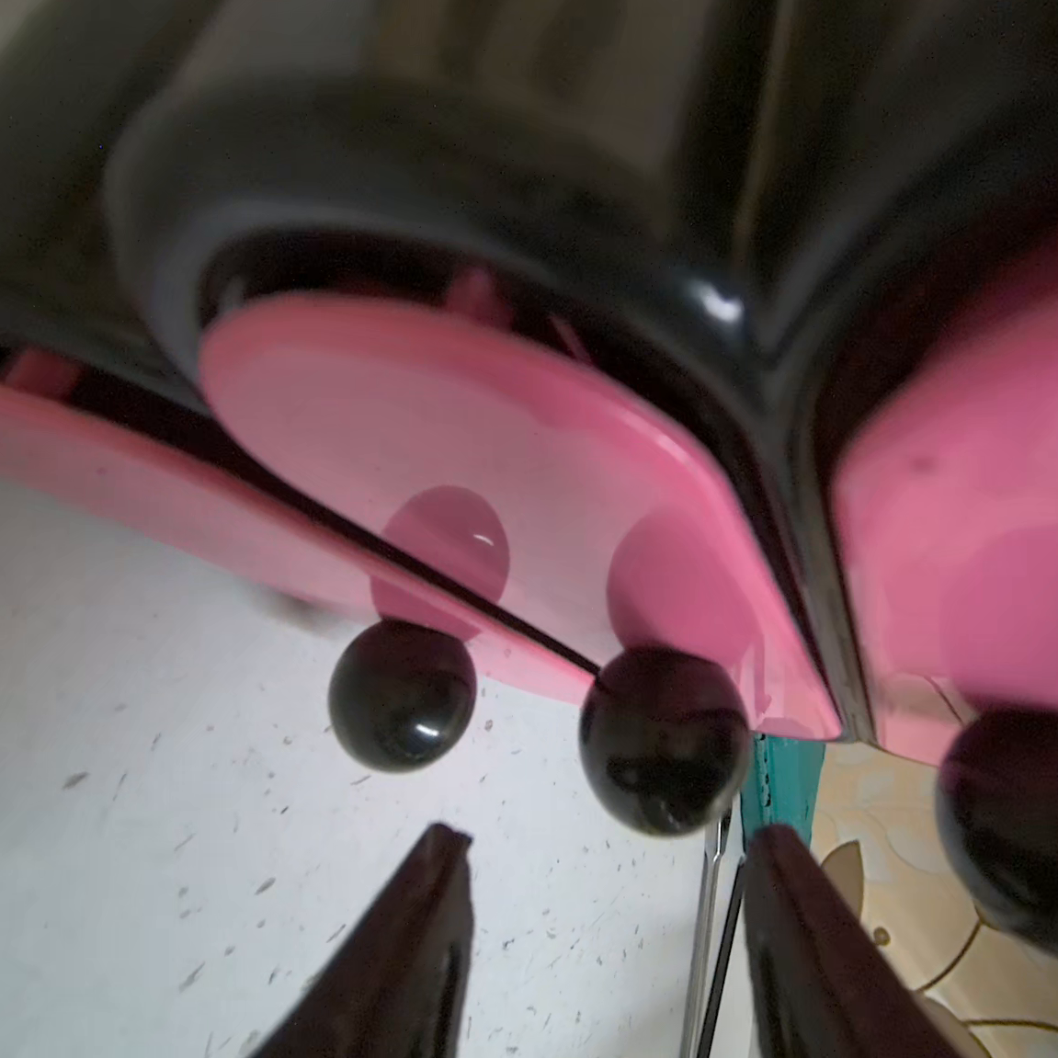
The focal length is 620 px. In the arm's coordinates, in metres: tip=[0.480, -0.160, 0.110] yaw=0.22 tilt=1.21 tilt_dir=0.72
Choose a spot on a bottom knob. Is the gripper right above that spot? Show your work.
Bottom knob: pixel (379, 718)
Where the gripper would land: (613, 855)
Offset right in the image ≈ 0.006 m, ignoring height (the point only appears left of the landing spot because of the viewpoint)
Offset up in the image ≈ 0.011 m
Image right, in the arm's axes = (cos(yaw), sin(yaw)) = (cos(0.22), sin(0.22)) = (0.976, 0.218)
Image up, in the arm's axes = (-sin(yaw), cos(yaw)) = (-0.218, 0.976)
Move = offset right × image right + offset up × image up = 0.006 × (0.976, 0.218) + 0.011 × (-0.218, 0.976) = (0.003, 0.012) m
Goal = tip + move = (0.480, -0.160) + (0.003, 0.012) = (0.483, -0.148) m
Distance to move = √(0.003² + 0.012²) = 0.012 m
Lined up (within 0.02 m)? 0.012 < 0.02, so yes
